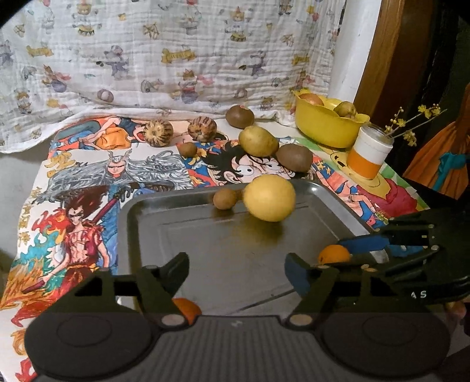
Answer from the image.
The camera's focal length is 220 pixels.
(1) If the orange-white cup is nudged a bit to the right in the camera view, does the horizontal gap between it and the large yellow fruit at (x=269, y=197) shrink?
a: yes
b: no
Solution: b
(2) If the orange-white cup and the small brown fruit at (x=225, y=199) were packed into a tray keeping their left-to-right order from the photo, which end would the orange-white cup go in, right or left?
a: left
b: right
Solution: b
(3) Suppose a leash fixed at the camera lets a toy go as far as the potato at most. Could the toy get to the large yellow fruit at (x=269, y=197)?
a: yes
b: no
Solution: a
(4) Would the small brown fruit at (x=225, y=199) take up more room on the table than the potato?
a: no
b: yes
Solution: a
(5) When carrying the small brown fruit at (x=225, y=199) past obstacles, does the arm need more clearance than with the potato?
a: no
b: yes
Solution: a
